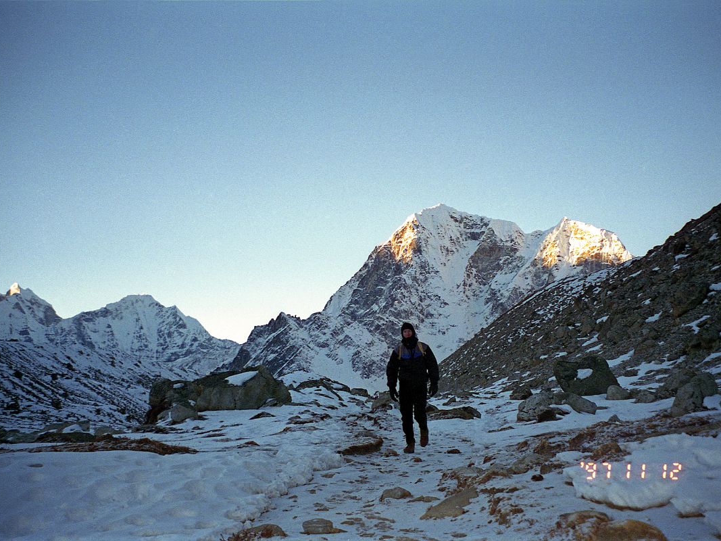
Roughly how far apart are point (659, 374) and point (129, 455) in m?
13.6

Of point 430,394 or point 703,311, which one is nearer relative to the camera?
point 430,394

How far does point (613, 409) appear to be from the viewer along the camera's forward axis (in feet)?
33.5

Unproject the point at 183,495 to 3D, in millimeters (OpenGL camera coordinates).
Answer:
(-2011, -2562, -5449)

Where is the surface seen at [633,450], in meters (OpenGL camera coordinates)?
(2.67, -1.76, -4.50)

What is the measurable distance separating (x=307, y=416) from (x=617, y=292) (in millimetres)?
22544

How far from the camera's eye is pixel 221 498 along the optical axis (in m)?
5.55

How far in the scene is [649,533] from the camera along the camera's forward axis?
2827 mm

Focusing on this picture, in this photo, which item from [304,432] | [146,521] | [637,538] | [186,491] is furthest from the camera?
[304,432]

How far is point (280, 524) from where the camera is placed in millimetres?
4838

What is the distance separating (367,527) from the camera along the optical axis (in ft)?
14.8

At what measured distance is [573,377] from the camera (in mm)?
14417

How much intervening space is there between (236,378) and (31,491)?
1514 centimetres

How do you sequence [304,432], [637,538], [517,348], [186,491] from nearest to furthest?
[637,538] → [186,491] → [304,432] → [517,348]

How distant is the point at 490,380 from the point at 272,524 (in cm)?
3257

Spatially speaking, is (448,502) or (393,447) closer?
(448,502)

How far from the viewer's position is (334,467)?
835 centimetres

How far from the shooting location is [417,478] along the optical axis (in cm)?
699

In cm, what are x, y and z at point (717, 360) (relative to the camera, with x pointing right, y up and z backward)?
(823, -207, -1051)

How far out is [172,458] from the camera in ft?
23.4

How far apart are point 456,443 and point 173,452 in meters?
5.65

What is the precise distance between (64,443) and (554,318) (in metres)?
36.7
